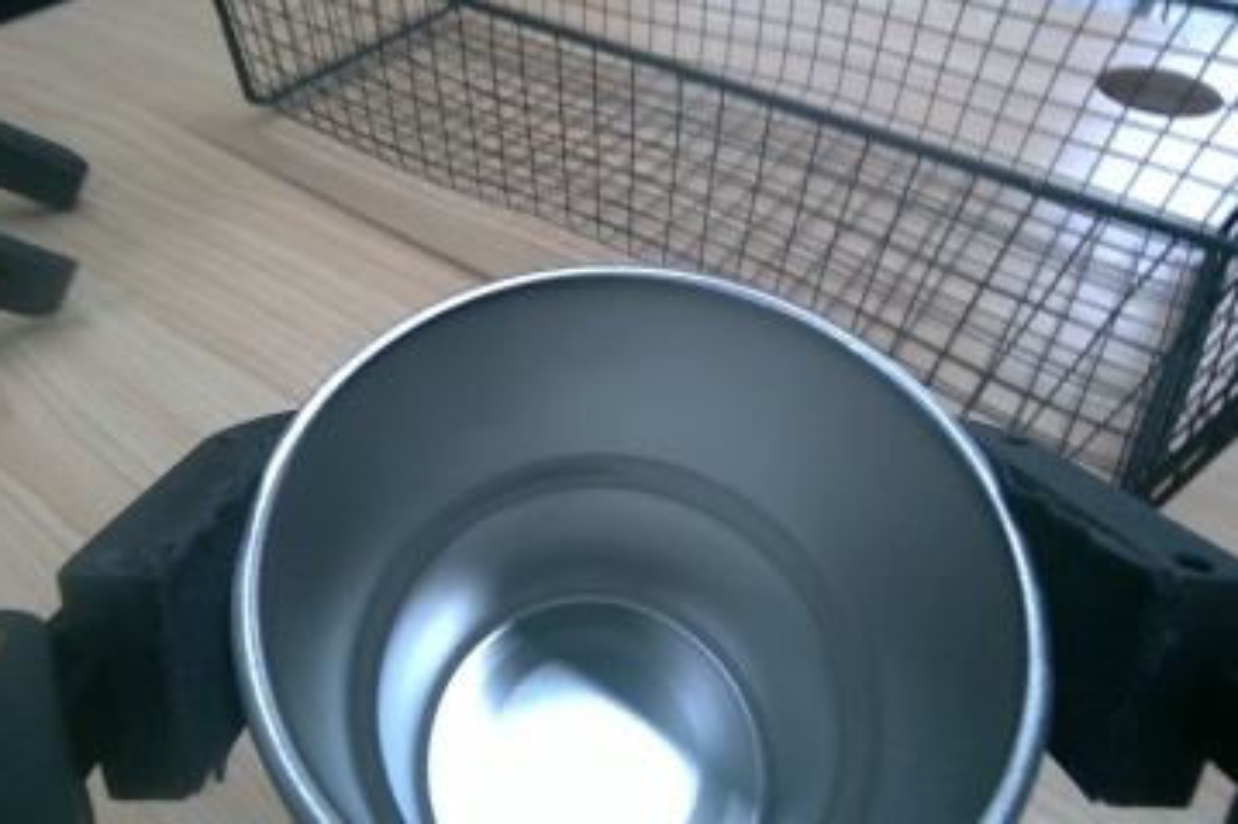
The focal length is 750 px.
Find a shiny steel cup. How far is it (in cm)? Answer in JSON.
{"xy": [639, 591], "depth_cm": 11.3}
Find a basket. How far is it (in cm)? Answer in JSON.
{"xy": [967, 167], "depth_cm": 16.6}
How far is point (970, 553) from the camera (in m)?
0.075
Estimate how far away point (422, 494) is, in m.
0.094
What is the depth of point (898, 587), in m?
0.083
